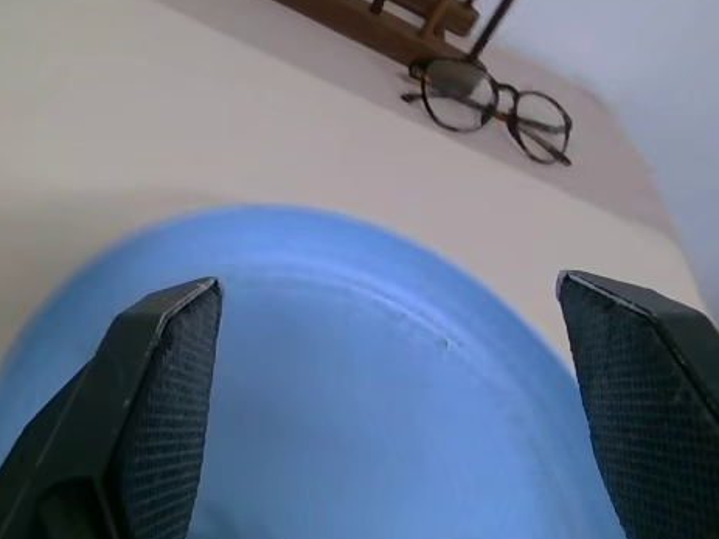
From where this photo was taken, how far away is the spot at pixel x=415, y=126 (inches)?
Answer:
That's 14.9 inches.
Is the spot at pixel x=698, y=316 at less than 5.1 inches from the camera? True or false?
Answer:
True
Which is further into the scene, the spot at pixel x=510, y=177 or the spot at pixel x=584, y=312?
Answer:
Looks like the spot at pixel x=510, y=177.
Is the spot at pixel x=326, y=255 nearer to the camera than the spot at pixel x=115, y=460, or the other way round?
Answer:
Looks like the spot at pixel x=115, y=460.
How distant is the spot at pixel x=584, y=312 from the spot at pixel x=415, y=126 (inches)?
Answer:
It's about 11.7 inches.
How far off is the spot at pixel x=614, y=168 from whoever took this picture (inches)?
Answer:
It's 19.0 inches away.
